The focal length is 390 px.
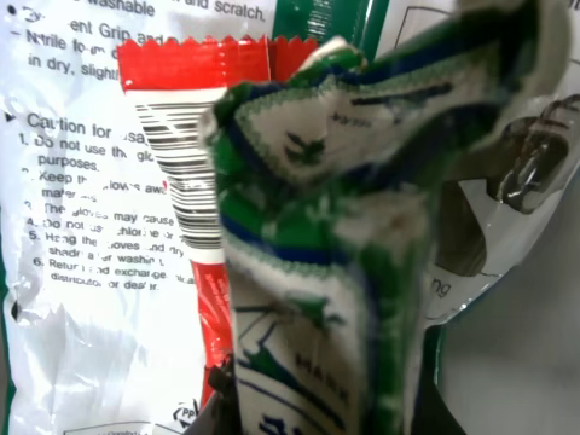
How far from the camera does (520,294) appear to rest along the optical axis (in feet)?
0.313

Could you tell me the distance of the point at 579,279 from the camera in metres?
0.091

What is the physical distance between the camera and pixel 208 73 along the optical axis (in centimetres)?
8.1

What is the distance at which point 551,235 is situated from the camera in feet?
0.300

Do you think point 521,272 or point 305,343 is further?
point 521,272

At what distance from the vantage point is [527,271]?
3.72 inches

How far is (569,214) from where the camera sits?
3.52 inches

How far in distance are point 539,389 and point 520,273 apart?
34mm

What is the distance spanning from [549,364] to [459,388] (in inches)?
0.97

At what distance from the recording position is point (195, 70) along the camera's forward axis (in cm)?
8.2

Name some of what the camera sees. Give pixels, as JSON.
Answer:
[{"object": "white printed bag", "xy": [48, 242]}, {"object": "barcode", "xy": [181, 181]}, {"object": "crumpled green-and-white packet", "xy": [338, 242]}]

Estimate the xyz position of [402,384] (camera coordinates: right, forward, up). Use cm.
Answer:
(1.8, 6.2, -2.7)

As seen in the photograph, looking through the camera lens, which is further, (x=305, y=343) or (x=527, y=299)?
(x=527, y=299)

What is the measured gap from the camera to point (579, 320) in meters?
0.093

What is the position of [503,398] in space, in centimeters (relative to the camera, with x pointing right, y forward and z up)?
(5.9, 10.2, -5.0)
